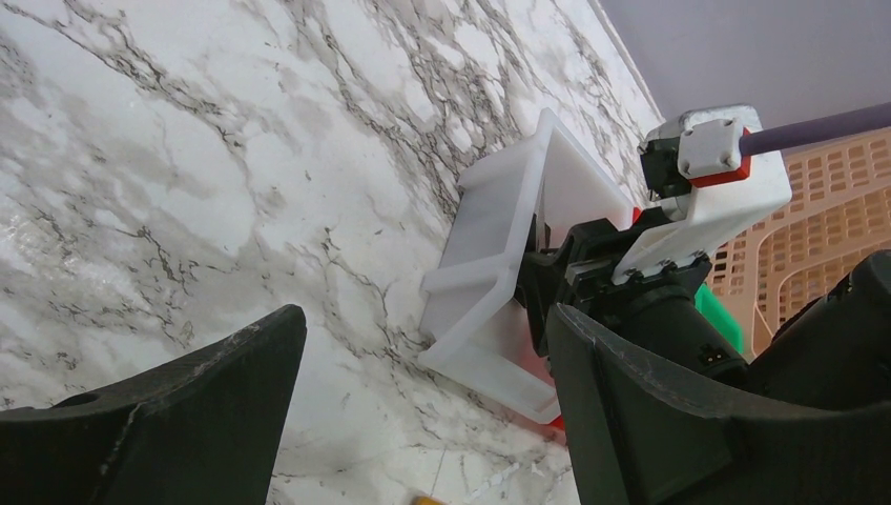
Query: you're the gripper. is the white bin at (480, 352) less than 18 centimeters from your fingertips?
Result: Yes
